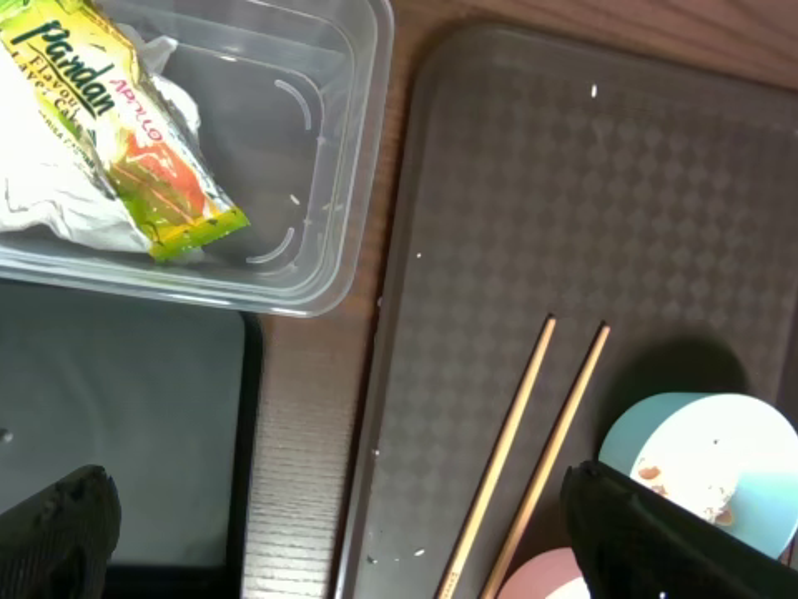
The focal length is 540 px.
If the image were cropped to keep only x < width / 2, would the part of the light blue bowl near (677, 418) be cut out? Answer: yes
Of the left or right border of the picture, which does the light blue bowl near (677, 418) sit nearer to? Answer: right
